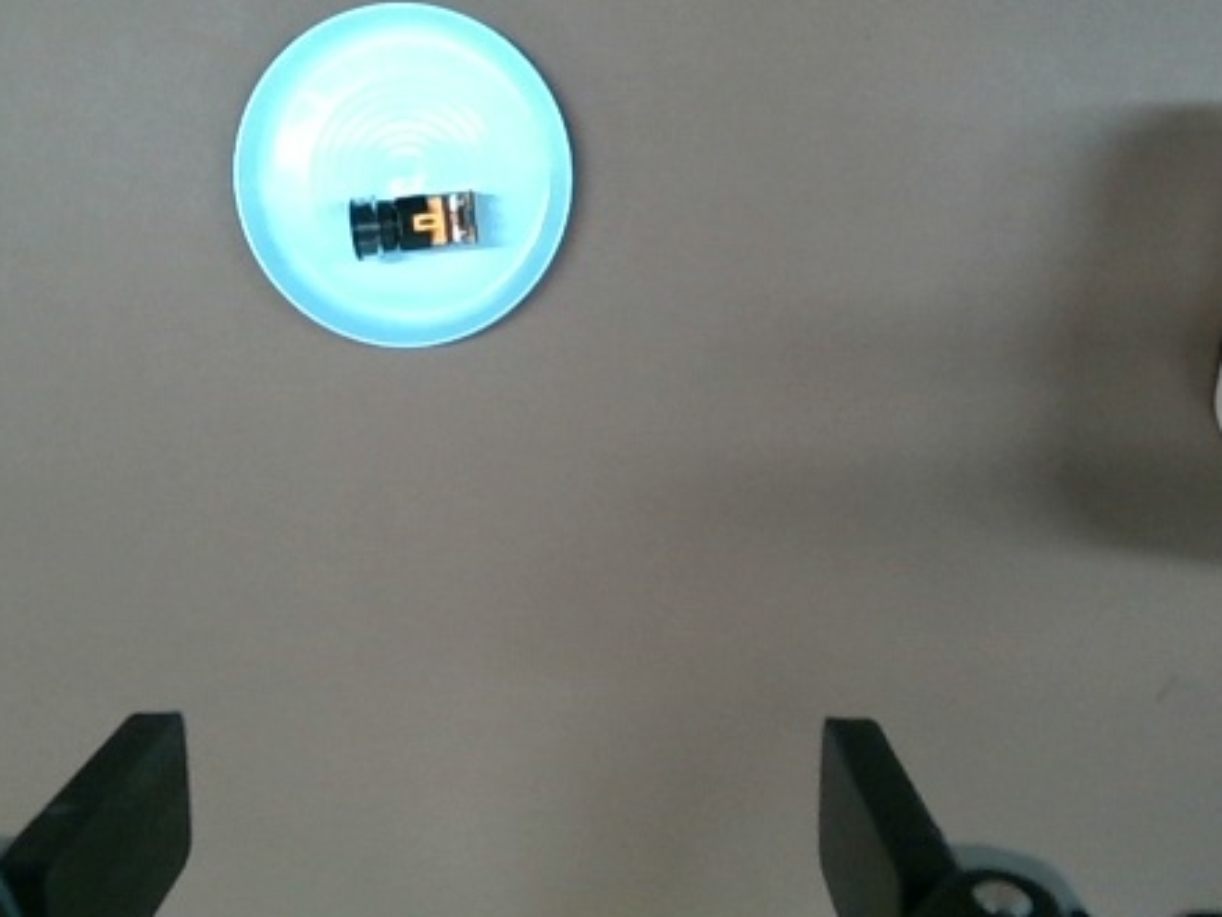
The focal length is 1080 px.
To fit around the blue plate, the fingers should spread 18.4 cm.
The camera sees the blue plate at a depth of 58.9 cm.
